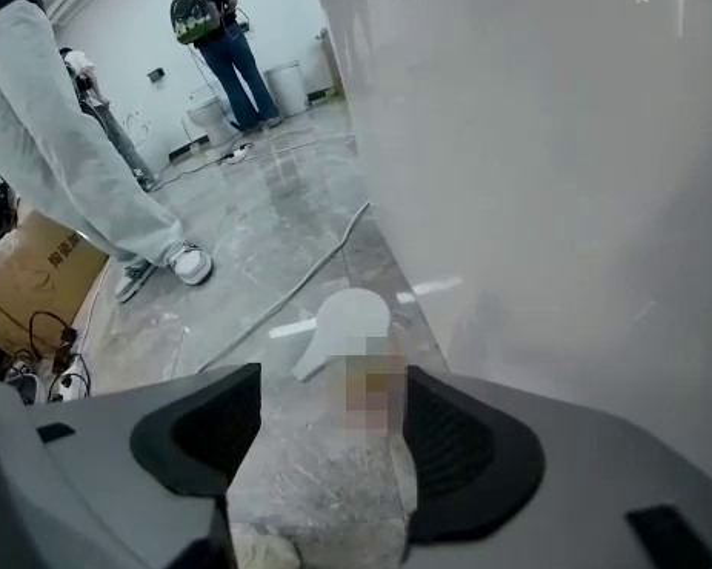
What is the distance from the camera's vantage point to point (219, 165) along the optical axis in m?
1.227

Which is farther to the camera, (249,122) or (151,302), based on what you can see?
(249,122)

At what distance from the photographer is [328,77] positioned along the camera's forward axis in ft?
6.542

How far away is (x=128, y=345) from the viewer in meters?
0.456

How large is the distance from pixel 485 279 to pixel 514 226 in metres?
0.060

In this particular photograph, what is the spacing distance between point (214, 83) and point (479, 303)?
9.459 feet

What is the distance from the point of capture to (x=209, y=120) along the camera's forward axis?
1.564 metres

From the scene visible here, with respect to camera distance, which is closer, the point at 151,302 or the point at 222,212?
the point at 151,302

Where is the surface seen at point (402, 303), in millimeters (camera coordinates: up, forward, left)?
(-33, 395, -78)

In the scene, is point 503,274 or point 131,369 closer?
point 503,274

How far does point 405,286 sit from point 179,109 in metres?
3.220

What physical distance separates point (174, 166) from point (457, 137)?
8.783 ft

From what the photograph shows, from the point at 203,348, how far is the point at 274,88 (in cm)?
217.8

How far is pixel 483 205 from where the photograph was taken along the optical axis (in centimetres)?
13.6

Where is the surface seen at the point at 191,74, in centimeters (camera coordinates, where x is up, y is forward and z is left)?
(226.7, 154.8, 176.3)

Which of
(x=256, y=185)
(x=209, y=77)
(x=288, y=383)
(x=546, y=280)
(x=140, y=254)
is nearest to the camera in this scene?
(x=546, y=280)

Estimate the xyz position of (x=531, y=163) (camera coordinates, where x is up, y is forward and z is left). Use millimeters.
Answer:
(52, 85, -82)

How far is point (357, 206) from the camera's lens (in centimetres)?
59.4

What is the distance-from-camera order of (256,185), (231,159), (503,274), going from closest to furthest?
(503,274) → (256,185) → (231,159)

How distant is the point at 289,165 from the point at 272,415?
37.17 inches

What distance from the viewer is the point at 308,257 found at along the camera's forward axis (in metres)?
0.513

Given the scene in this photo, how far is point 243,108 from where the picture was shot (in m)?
1.570

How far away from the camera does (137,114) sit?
1581 mm
